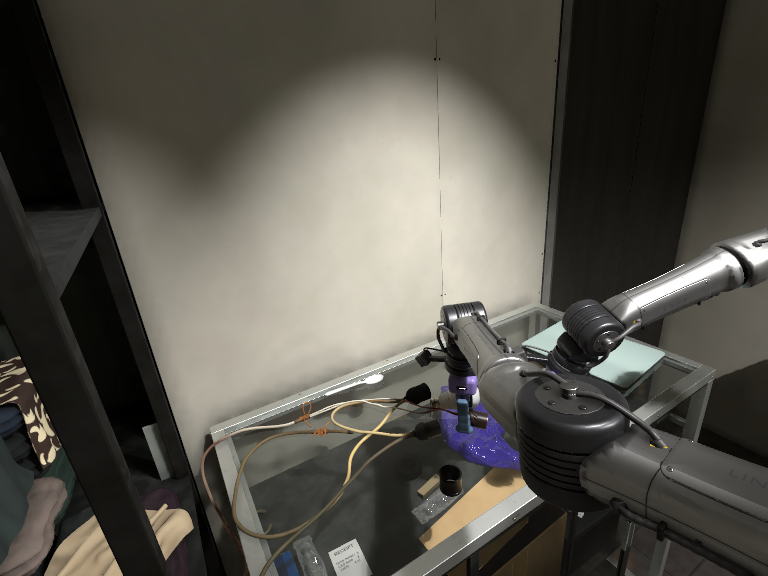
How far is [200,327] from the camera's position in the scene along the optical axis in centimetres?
80.5

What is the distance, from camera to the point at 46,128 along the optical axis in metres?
0.85

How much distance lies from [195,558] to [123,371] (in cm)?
58.9

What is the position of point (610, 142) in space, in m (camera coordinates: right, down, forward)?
(0.780, -0.501, 1.376)

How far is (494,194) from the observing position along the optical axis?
3.649 feet

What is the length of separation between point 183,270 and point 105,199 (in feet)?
0.56

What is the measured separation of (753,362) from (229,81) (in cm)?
221.0

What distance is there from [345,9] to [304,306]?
60.8 centimetres

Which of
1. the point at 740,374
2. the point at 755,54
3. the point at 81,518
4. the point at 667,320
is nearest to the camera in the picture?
the point at 81,518

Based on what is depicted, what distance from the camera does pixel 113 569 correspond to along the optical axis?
612mm

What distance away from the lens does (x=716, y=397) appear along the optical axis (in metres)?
1.86

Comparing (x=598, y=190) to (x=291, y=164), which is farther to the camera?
(x=598, y=190)

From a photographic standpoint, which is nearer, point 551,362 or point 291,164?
point 551,362

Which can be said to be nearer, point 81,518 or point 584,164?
point 81,518

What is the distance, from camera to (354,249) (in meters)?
0.94

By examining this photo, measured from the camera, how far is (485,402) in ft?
1.49

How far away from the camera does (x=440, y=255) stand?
3.525 feet

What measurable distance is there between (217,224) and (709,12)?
1.88 m

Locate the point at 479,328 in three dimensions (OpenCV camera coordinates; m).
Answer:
(0.138, 0.059, 0.578)

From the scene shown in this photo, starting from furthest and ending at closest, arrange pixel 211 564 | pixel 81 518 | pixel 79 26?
pixel 211 564 > pixel 81 518 > pixel 79 26

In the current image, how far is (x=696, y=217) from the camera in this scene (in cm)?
175.2

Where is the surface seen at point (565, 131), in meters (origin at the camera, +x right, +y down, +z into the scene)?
(0.566, -0.488, 1.247)

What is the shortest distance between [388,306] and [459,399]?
38.2 cm
